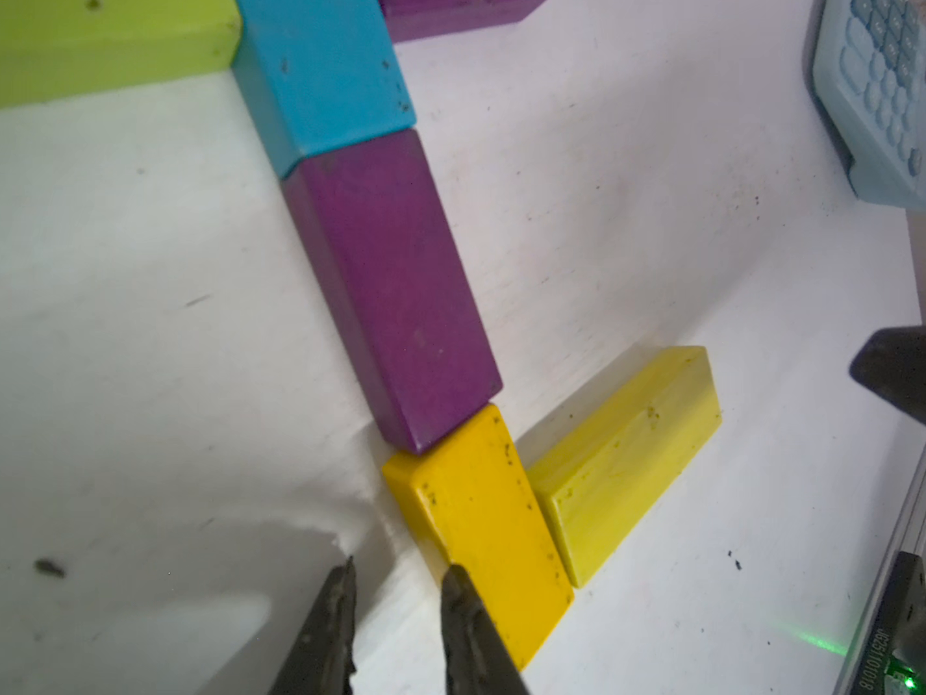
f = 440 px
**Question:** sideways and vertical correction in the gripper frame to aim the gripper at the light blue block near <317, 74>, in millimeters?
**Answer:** The gripper should go 15 mm to the left and 93 mm up.

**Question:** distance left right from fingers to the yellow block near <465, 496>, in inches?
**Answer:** It's 0.6 in to the right.

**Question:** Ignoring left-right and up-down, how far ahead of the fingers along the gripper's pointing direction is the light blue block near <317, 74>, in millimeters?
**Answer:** 29 mm.

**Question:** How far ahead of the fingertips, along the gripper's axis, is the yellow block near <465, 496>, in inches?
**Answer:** Still 0.4 in.

